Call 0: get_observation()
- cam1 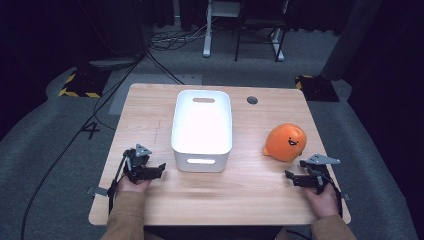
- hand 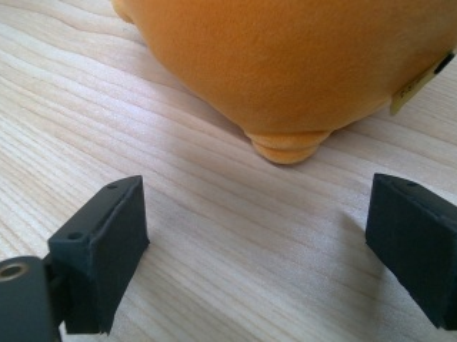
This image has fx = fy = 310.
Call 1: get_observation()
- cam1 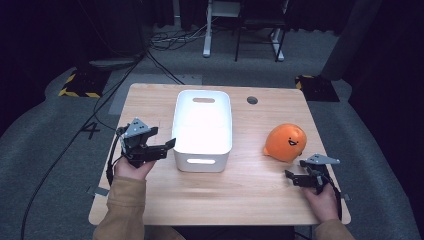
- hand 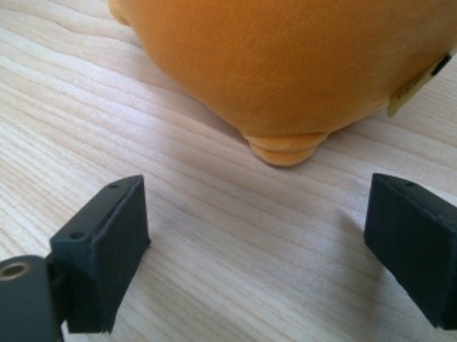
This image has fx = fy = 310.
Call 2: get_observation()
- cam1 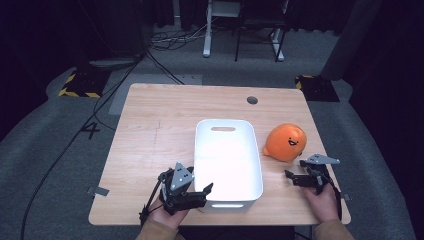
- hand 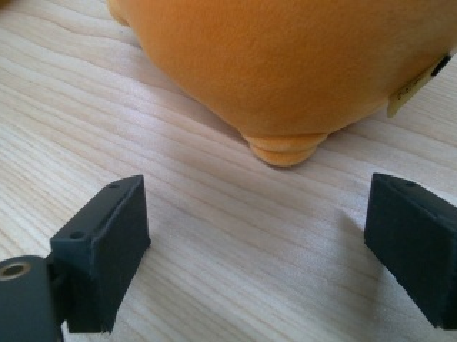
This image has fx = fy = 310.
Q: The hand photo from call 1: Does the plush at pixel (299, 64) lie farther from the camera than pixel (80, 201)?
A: no
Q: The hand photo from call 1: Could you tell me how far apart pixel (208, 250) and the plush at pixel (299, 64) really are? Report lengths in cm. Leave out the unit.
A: 6.6
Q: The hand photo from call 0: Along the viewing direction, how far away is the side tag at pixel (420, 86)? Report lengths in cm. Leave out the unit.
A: 7.2
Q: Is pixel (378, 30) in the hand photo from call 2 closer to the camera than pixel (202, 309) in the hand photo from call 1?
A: yes
